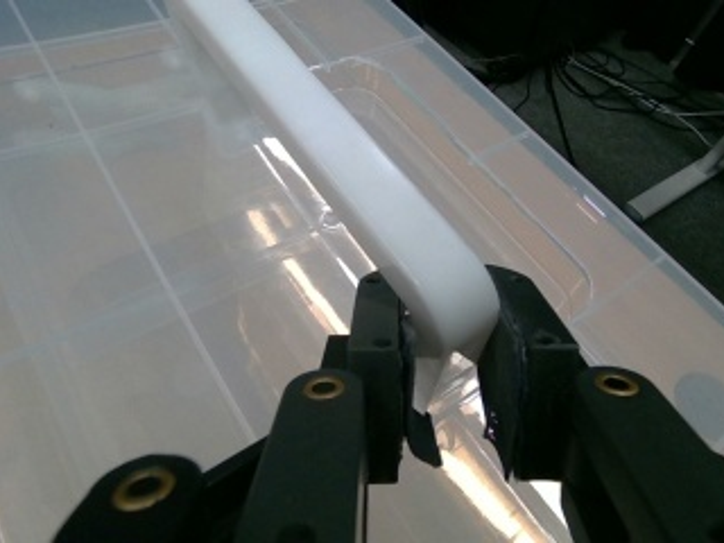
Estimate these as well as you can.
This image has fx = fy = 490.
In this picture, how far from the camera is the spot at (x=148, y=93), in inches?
Approximately 15.8 in
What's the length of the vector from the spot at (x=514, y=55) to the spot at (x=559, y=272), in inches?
Approximately 53.5 in
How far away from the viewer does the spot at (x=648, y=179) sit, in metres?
Approximately 1.397 m
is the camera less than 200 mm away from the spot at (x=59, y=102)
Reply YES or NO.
NO
